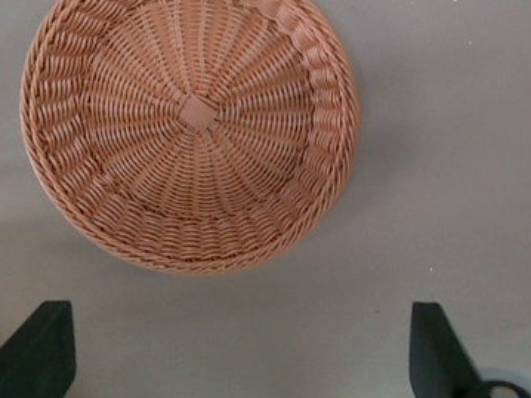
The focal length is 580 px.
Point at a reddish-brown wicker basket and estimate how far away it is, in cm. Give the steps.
Location: (191, 104)
Opposite edges: (21, 110), (357, 110)
Apparent size = 357 − 21 = 336 px
Real size ≈ 28.9 cm
Depth = focal length × real size ÷ apparent size = 580 × 28.9 ÷ 336 = 49.9 cm
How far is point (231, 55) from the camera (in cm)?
52.5
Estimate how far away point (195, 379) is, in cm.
63.0
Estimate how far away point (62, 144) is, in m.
0.52
